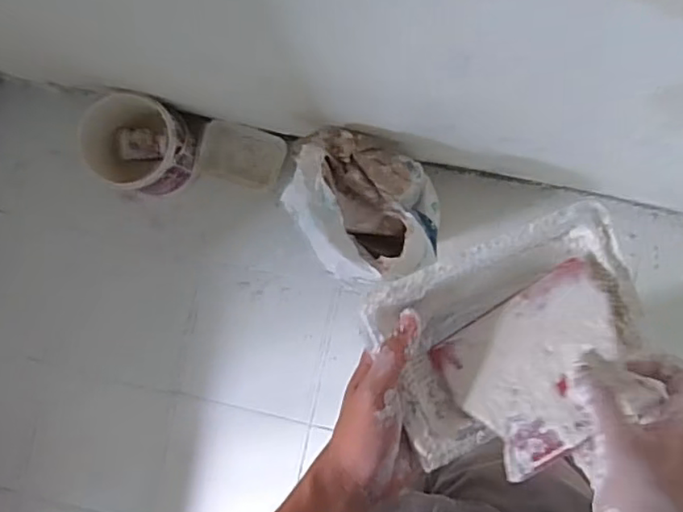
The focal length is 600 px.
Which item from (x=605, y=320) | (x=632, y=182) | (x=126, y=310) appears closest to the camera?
(x=605, y=320)

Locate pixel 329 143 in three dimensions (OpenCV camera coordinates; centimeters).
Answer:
(-1.8, -19.2, 102.4)

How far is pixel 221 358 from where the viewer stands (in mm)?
1320

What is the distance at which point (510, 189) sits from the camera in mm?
1246

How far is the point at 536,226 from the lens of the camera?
403mm

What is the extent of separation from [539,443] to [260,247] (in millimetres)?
969

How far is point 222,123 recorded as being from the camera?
48.13 inches

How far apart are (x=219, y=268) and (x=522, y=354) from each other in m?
0.978

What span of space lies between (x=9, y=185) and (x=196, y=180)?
1.400 feet

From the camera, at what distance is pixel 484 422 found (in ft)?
1.335

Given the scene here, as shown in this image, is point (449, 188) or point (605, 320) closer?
point (605, 320)

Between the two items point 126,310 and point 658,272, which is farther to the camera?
point 126,310

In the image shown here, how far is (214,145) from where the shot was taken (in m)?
1.238

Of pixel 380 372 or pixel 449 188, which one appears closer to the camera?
pixel 380 372

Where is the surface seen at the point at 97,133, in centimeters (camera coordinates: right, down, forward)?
(-45.7, -23.1, 115.3)

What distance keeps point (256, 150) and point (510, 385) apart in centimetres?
93.0

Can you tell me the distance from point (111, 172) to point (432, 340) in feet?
3.119

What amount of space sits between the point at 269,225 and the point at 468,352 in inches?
35.46

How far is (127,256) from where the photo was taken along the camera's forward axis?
1.289 meters

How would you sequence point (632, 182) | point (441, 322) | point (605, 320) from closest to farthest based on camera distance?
1. point (605, 320)
2. point (441, 322)
3. point (632, 182)

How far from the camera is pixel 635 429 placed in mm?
337

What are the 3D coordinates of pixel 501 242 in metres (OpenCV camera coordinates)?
(0.111, -0.009, 0.409)

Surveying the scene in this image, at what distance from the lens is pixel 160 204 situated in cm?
126.6
